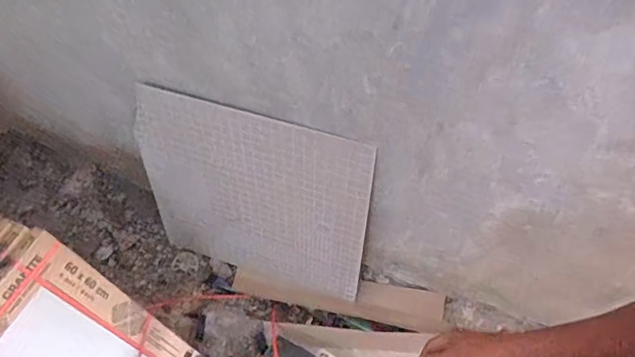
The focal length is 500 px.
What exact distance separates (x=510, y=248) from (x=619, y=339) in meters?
0.573

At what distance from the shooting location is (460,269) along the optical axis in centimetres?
117.2

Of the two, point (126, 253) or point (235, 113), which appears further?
point (126, 253)

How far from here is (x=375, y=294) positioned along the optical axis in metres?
1.347

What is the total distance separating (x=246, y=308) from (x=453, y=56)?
3.140 feet

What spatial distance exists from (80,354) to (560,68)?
3.358 feet

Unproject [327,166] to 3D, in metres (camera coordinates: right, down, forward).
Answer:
(0.021, -0.025, 1.043)

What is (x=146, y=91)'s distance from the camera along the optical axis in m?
1.107

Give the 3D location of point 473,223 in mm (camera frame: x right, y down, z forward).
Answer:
(316, 91, 1010)

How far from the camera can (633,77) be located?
629 millimetres

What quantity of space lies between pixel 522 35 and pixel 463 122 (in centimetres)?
18.2

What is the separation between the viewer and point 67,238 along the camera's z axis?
163.3cm

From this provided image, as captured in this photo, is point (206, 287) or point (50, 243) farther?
point (206, 287)

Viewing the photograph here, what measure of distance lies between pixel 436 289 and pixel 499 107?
2.194 ft

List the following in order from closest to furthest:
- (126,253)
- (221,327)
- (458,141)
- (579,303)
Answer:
(458,141) < (579,303) < (221,327) < (126,253)

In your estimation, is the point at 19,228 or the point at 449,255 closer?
the point at 19,228

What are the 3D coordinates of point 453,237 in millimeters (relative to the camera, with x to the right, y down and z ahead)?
(295, 128, 1079)

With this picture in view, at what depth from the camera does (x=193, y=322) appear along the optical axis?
139.2 cm

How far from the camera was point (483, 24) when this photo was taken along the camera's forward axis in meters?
0.662

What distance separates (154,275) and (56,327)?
50.3 cm

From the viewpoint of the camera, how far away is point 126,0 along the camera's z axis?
0.961 metres

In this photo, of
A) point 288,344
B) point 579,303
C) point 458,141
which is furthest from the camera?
point 288,344

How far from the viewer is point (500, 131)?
785mm
